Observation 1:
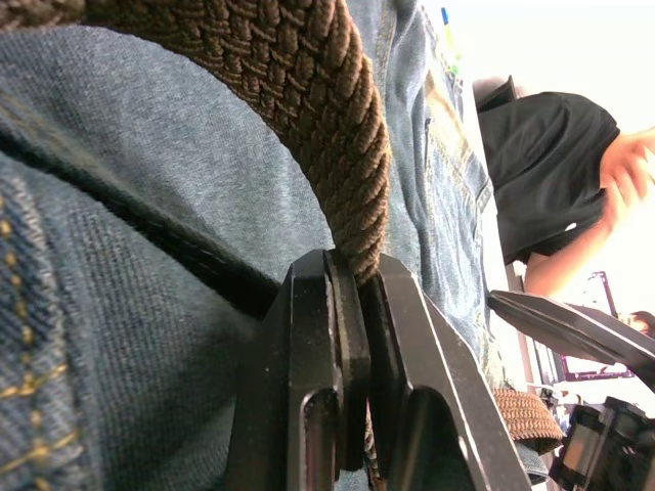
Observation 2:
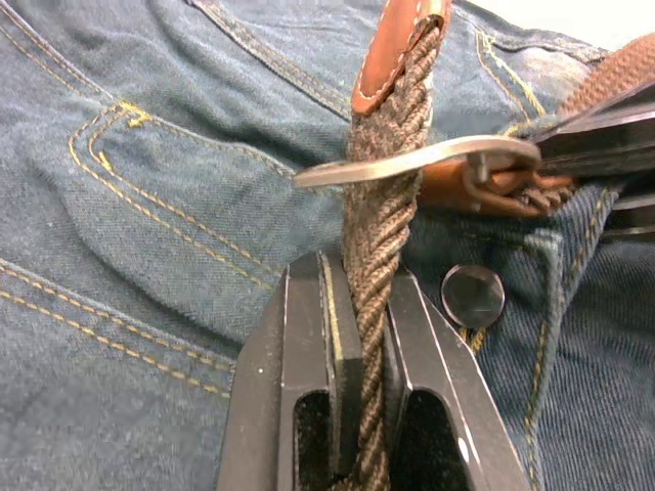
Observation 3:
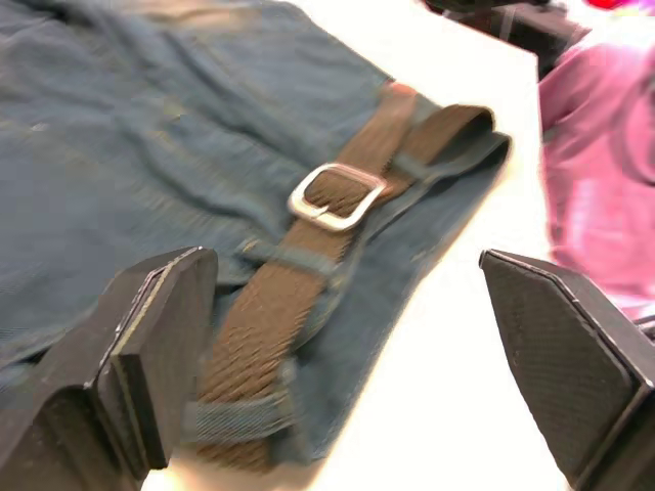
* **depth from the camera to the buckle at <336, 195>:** 24.6 cm
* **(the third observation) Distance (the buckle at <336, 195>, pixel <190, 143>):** 10.9 cm
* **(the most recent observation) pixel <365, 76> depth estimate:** 41.8 cm
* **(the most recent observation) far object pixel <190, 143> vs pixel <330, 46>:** pixel <330, 46>
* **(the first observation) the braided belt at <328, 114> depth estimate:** 6.8 cm
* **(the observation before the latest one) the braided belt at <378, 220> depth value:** 7.0 cm
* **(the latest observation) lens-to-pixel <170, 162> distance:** 26.2 cm
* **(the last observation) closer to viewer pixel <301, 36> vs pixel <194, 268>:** pixel <194, 268>
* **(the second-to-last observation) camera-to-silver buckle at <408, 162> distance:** 6.6 cm
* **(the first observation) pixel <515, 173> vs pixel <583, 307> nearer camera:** pixel <583, 307>
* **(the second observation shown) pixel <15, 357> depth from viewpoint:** 9.5 cm
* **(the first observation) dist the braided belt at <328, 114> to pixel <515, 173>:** 92.3 cm
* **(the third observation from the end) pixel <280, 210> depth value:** 13.7 cm
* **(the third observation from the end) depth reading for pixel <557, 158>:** 87.0 cm
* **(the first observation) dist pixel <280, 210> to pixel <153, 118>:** 5.1 cm
